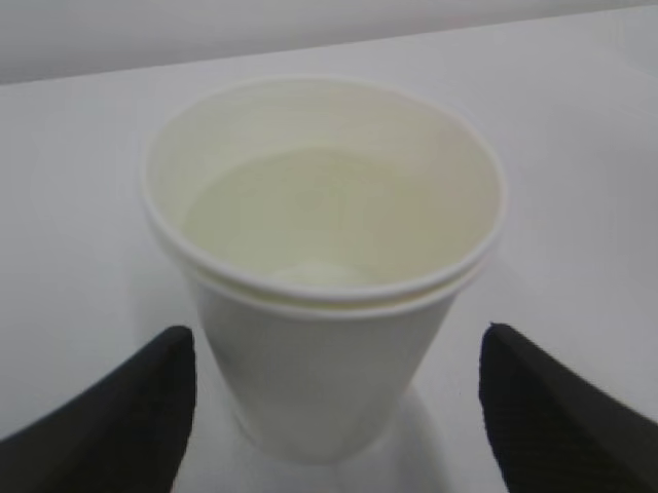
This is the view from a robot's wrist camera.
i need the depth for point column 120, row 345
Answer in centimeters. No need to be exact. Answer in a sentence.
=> Point column 120, row 345 is at a depth of 18 cm.
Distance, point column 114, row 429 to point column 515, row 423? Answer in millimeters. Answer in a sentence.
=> distance from point column 114, row 429 to point column 515, row 423 is roughly 69 mm
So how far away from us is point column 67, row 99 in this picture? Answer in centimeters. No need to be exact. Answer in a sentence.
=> Point column 67, row 99 has a depth from the camera of 30 cm.
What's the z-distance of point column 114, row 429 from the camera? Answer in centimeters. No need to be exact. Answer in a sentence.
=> The estimated depth of point column 114, row 429 from the camera is 8 cm.
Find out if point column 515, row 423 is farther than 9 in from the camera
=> no
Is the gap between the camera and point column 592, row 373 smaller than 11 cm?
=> no
